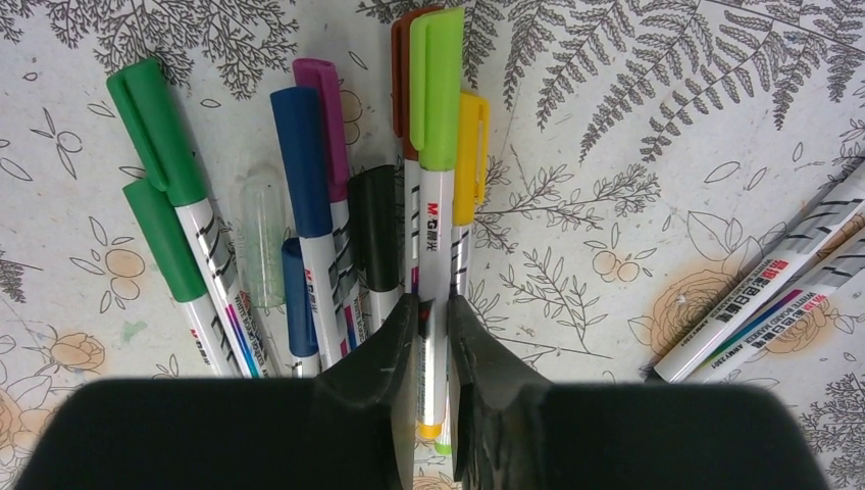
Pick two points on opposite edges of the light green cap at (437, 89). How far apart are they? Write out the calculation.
True size ≈ 1.3 cm
Opposite edges: (410, 88), (459, 90)
Size in pixels = √((459 - 410)² + (90 - 88)²) = 49 px
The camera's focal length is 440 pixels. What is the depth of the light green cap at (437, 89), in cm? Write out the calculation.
Distance = focal length · true size / size in pixels = 440 · 1.3 / 49 = 11.7 cm
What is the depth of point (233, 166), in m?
0.141
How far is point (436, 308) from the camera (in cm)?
14.1
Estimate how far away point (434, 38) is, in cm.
11.0
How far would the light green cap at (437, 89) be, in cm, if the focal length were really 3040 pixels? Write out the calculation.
Distance = focal length · true size / size in pixels = 3040 · 1.3 / 49 = 80.7 cm
